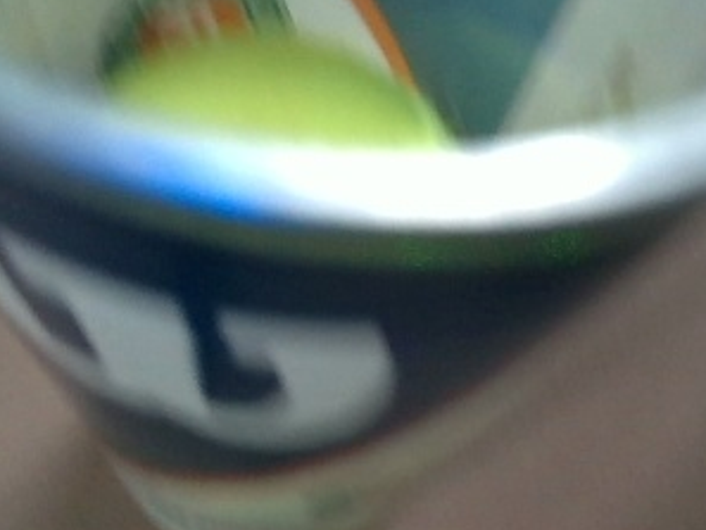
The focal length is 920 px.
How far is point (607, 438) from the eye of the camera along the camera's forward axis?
0.240 meters

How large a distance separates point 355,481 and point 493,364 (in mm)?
46

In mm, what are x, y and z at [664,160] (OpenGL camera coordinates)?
(32, 11, -92)

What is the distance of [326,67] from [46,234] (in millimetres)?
83

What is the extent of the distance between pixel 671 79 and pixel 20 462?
17.2cm

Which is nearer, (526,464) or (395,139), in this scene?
(395,139)

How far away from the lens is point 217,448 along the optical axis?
108 mm

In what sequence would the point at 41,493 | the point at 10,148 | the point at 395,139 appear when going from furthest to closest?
the point at 41,493
the point at 395,139
the point at 10,148

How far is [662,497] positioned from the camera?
23.5cm

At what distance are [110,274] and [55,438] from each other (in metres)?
0.164

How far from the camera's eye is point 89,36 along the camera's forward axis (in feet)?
0.496

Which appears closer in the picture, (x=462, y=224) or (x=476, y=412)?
(x=462, y=224)

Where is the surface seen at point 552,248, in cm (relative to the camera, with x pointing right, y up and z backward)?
(1.8, 0.1, -8.3)

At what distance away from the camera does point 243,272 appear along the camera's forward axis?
7.6 centimetres

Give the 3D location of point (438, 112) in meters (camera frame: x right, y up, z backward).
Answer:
(0.015, 0.026, -0.162)

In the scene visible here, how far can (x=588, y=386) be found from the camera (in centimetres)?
24.5

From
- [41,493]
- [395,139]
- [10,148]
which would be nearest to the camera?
[10,148]

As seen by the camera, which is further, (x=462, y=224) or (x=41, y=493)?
(x=41, y=493)

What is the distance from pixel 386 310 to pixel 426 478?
15.7 cm

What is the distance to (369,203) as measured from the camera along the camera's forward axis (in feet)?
0.236

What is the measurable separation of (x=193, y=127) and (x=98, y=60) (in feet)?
0.078

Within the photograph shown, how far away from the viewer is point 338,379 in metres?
0.092

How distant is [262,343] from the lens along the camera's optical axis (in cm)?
8.5
